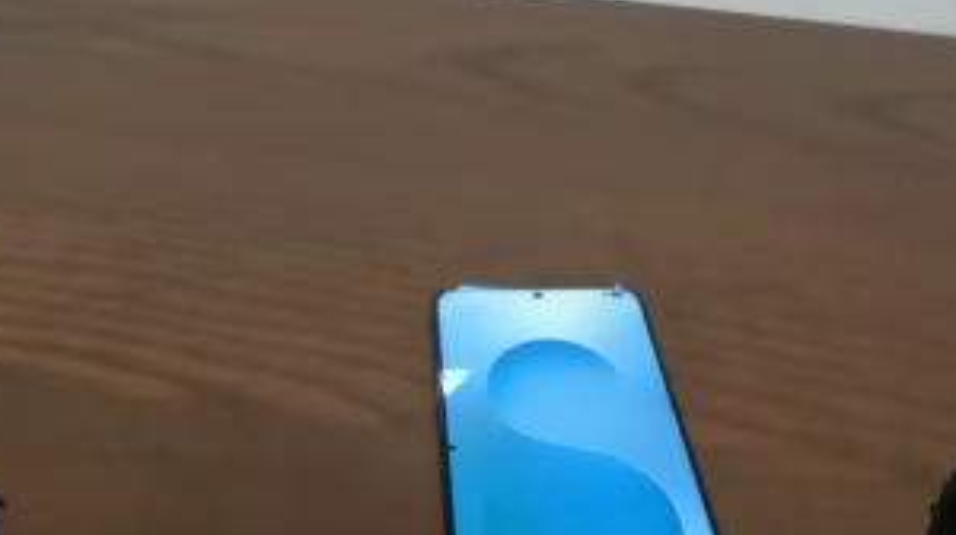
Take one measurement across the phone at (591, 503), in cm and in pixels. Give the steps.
True size: about 7.4 cm
Edge pixels: (448, 514), (702, 496)
Apparent size = sqrt((702 - 448)^2 + (514 - 496)^2) = 255 px
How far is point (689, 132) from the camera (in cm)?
49.5
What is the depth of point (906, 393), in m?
0.355
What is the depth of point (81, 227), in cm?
39.9
